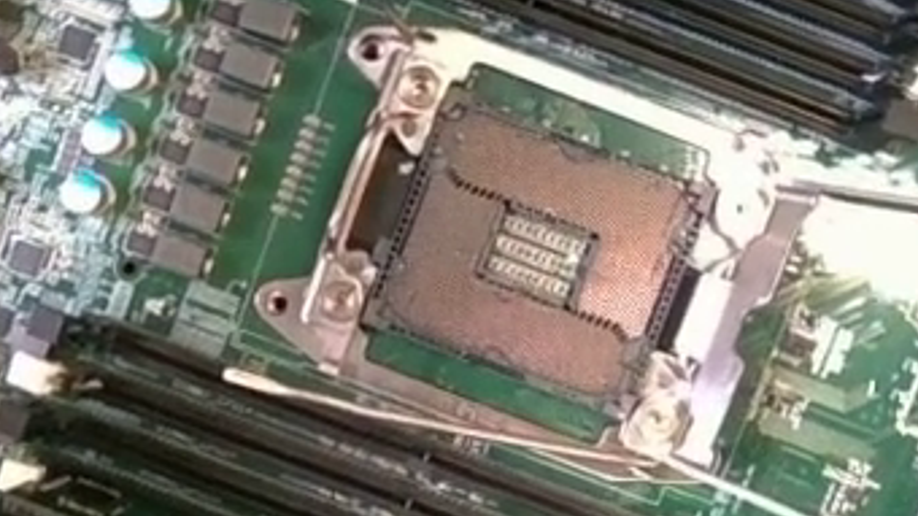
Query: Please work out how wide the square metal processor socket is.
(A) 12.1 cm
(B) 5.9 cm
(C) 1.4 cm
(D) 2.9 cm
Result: B
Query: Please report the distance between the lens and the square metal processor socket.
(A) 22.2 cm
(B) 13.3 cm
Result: A
